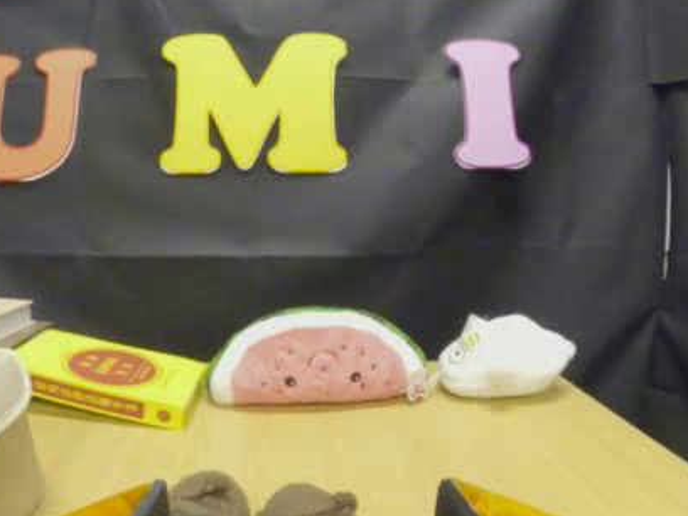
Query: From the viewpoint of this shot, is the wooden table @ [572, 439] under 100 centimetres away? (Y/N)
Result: Y
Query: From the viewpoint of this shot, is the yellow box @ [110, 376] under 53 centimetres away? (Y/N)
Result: N
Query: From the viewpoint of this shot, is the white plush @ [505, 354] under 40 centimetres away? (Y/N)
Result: N
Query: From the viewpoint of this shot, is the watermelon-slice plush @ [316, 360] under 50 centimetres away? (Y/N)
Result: N
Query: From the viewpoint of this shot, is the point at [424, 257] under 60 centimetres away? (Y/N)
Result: N
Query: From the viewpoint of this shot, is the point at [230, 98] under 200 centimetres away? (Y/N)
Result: Y
